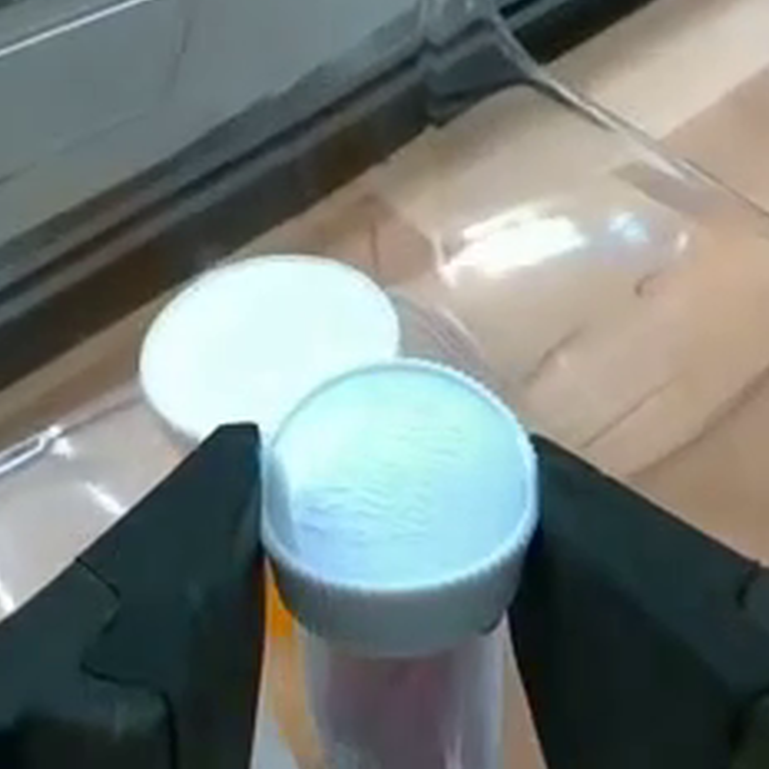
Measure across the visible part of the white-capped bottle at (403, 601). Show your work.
Actual size ≈ 1.9 cm
Edges: (286, 601), (512, 601)
Size in the image = 512 - 286 = 226 px
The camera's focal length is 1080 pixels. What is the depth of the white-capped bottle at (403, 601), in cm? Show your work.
Depth = focal length * actual size / size in the image = 1080 * 1.9 / 226 = 9.1 cm
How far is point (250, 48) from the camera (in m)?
0.25
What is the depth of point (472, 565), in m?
0.09
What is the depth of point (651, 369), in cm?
25.5
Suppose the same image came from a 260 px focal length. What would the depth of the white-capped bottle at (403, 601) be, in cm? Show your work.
Depth = focal length * actual size / size in the image = 260 * 1.9 / 226 = 2.2 cm
